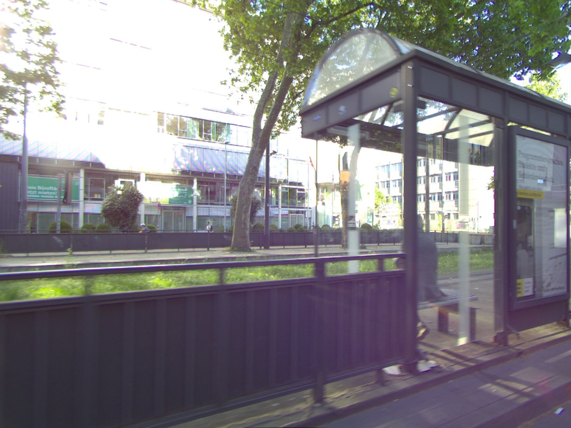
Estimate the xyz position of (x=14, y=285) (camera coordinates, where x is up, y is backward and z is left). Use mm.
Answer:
(-1510, -7767, 5948)

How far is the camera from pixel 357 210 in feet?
12.0

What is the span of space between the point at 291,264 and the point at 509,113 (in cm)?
879

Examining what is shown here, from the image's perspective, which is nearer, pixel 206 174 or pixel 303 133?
pixel 303 133

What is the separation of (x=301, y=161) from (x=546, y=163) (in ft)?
148

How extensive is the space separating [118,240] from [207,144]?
26006 millimetres

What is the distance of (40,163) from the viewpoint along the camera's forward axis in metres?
33.4

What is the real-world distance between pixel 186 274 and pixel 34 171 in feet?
105

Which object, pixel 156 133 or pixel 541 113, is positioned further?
pixel 156 133

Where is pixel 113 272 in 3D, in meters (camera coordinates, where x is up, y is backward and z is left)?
(-1.61, -10.12, 4.94)

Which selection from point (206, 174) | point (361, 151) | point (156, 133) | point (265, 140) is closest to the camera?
point (361, 151)

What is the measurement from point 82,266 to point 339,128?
893 cm

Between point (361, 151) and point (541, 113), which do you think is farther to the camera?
point (541, 113)

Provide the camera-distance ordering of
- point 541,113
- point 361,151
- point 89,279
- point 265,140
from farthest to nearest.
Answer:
1. point 265,140
2. point 89,279
3. point 541,113
4. point 361,151

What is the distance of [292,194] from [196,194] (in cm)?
1637

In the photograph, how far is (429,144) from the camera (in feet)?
19.1

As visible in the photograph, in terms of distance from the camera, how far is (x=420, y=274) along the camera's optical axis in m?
3.33

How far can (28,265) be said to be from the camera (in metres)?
9.57

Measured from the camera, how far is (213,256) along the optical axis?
12217 mm

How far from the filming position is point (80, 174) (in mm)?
33806

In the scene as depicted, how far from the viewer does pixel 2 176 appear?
30.7 m

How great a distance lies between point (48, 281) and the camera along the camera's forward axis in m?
8.14

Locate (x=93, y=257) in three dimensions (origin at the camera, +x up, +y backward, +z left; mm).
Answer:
(-1324, -11177, 6086)
